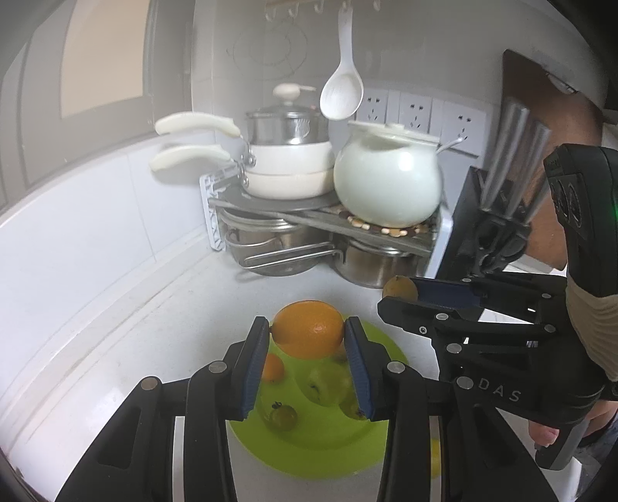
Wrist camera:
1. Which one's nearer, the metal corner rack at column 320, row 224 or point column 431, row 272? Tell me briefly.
I'd say point column 431, row 272.
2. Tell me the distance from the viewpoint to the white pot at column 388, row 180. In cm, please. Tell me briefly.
24.7 centimetres or so.
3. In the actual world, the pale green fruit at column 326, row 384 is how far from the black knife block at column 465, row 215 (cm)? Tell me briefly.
Straight line: 27.5 centimetres.
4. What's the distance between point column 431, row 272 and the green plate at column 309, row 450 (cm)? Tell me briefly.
I'd say 25.3 centimetres.
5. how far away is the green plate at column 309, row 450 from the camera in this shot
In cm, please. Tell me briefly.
About 18.3 centimetres from the camera.
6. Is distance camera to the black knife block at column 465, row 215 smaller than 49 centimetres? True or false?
true
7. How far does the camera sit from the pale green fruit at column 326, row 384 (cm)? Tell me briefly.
21.2 centimetres.
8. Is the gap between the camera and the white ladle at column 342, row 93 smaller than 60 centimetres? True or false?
true
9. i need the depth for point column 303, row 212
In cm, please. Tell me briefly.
34.1 centimetres.
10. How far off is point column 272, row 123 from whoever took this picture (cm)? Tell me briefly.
30.9 centimetres from the camera.
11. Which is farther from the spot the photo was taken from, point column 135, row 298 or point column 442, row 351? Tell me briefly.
Point column 135, row 298, it's more distant.
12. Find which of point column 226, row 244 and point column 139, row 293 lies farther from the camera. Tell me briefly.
Point column 226, row 244, I'd say.
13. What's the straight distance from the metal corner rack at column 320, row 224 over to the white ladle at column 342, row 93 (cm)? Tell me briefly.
Around 21.3 centimetres.
